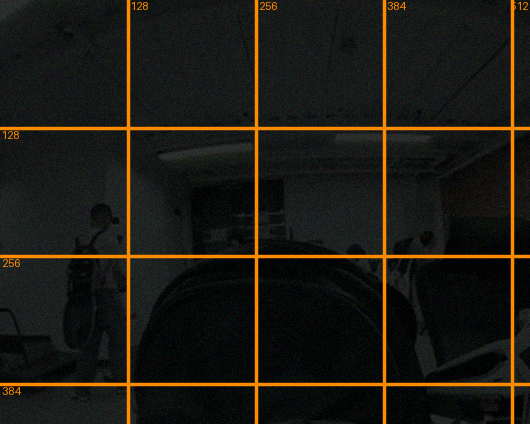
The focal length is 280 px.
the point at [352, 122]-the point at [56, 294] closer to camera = The point at [56, 294]
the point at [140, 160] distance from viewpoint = 3.78 metres
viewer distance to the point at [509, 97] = 2.60 metres
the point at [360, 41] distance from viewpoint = 2.25 metres
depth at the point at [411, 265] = 1.93 metres
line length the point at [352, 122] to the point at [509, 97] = 1.96 metres
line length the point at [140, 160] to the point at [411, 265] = 3.54 metres
